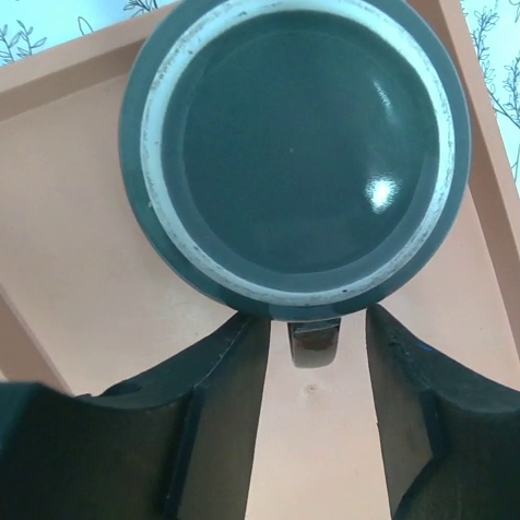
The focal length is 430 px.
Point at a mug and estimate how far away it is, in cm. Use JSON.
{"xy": [293, 134], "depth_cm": 9.9}
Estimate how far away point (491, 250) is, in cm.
20.1
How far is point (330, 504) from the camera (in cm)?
23.4
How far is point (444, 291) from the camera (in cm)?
20.6
